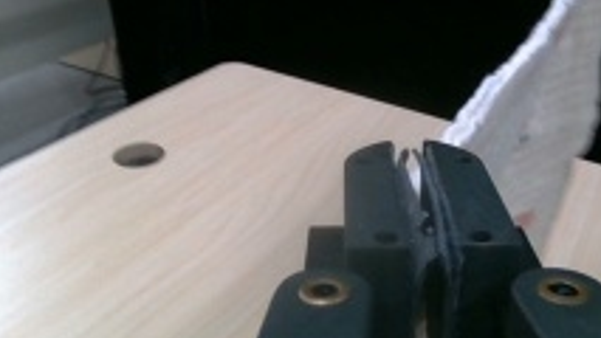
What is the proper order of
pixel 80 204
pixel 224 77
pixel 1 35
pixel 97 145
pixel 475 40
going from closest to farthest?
pixel 80 204
pixel 97 145
pixel 224 77
pixel 475 40
pixel 1 35

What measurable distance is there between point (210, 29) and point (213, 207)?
3.490 feet

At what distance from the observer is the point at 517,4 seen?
113.8 centimetres

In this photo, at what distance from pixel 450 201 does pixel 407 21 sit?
1.24m

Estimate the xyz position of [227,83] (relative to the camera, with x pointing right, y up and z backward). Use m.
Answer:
(-0.088, 0.106, -0.760)

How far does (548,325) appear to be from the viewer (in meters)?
0.07

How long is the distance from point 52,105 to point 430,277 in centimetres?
216.9

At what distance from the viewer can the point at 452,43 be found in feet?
4.06

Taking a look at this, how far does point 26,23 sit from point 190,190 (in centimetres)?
149.5

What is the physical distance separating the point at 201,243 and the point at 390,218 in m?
0.43

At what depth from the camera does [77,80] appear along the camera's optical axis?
225.8cm

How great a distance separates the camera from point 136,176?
0.58 meters

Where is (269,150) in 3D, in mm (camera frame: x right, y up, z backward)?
(-30, 19, -628)

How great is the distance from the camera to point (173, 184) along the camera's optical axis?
57.3 centimetres

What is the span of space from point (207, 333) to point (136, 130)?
30.0cm

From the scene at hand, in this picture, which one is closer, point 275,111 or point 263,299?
point 263,299

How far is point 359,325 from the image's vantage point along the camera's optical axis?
0.07 meters

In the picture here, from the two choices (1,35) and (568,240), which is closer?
(568,240)

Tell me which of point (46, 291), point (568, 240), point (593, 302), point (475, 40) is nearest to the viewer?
point (593, 302)

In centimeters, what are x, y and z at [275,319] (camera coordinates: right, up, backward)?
(-0.3, -1.7, -6.8)

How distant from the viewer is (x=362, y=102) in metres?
0.72

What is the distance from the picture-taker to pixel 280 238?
0.51 metres

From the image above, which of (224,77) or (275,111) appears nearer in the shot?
(275,111)
